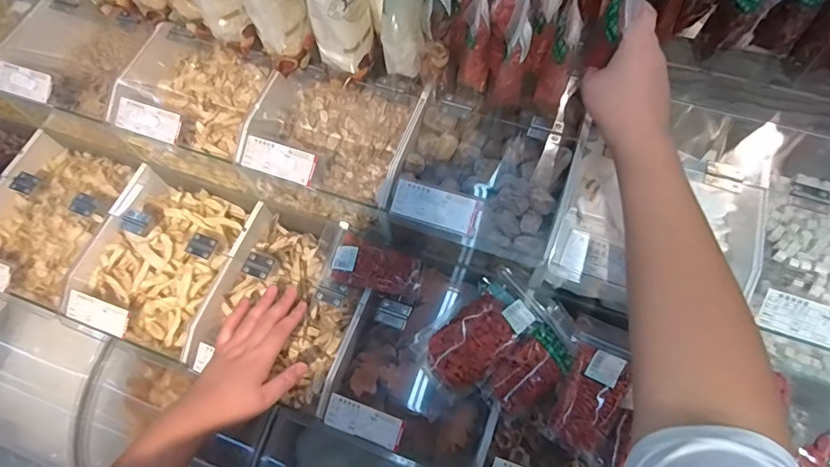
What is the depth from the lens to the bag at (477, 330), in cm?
56.1
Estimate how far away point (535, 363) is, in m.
0.529
